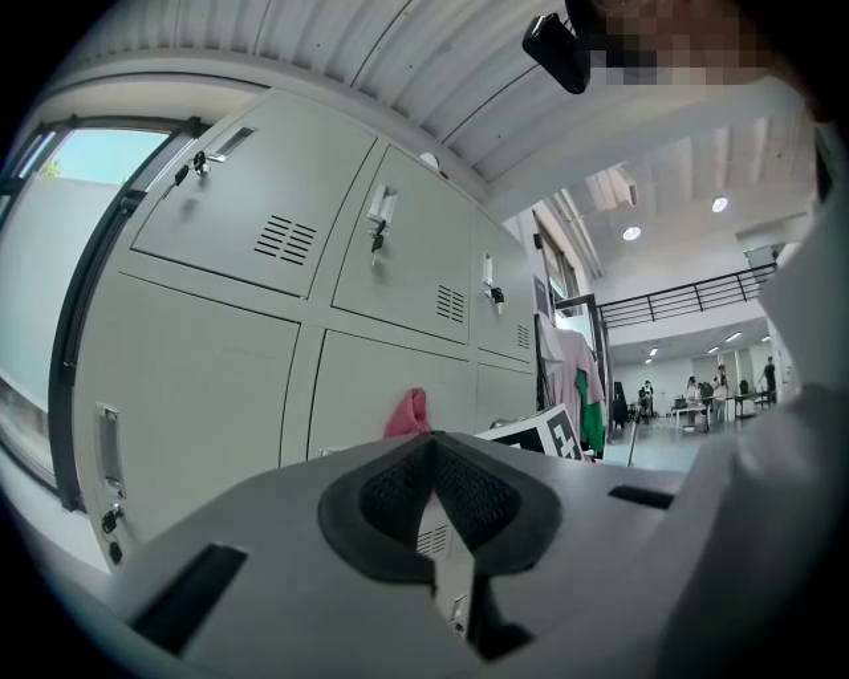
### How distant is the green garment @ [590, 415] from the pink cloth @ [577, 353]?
Somewhere around 375 mm.

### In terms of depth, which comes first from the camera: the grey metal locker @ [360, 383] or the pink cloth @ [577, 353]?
Pretty sure it's the grey metal locker.

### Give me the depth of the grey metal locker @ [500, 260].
539 mm or so.

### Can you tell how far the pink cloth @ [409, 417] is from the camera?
Somewhere near 254 mm.

